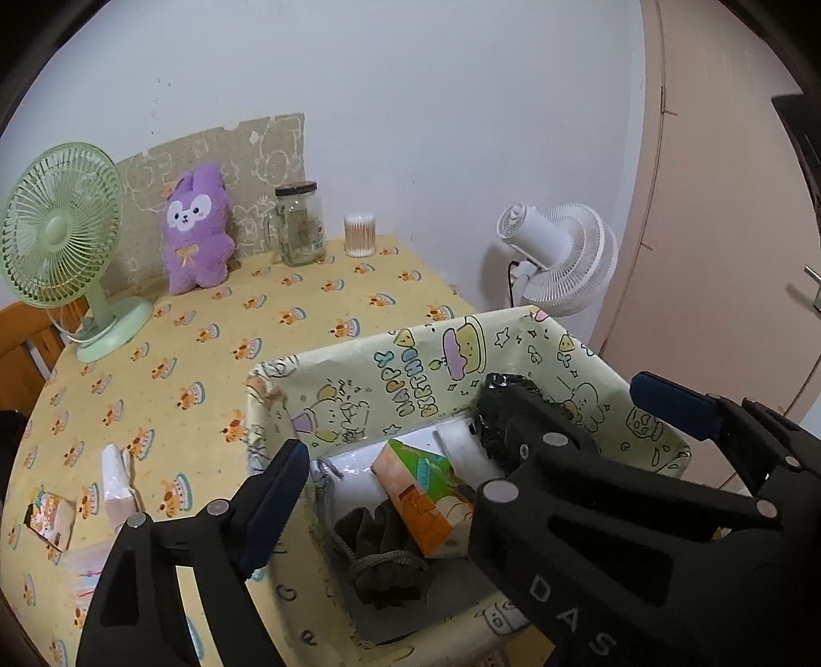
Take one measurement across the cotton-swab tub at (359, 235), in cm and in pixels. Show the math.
Physical size ≈ 5.5 cm
Edges: (344, 236), (376, 235)
Size in the image = sqrt((376 - 344)^2 + (236 - 235)^2) = 32 px
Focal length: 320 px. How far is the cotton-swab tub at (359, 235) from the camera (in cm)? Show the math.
Distance = focal length * physical size / size in the image = 320 * 5.5 / 32 = 55.0 cm
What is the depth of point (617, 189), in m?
0.791
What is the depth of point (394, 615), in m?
0.126
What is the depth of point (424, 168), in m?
0.584
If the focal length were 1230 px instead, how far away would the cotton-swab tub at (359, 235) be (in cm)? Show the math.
Distance = focal length * physical size / size in the image = 1230 * 5.5 / 32 = 211.4 cm
